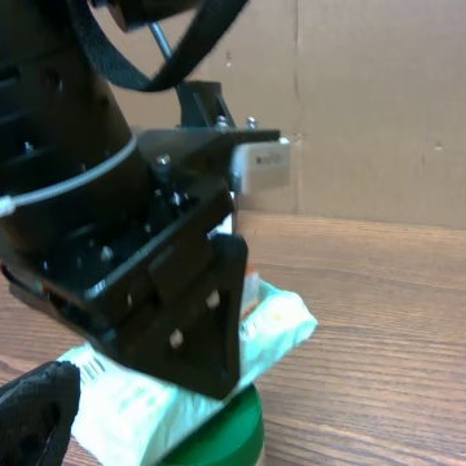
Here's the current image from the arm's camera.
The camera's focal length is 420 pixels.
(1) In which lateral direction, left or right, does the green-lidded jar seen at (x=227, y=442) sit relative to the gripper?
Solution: left
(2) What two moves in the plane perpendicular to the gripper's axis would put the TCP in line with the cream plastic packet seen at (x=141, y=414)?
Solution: left: 55 mm / down: 64 mm
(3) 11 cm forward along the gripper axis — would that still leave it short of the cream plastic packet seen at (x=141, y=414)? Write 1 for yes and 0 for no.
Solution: 0
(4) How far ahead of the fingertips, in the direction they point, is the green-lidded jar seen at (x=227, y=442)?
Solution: 67 mm
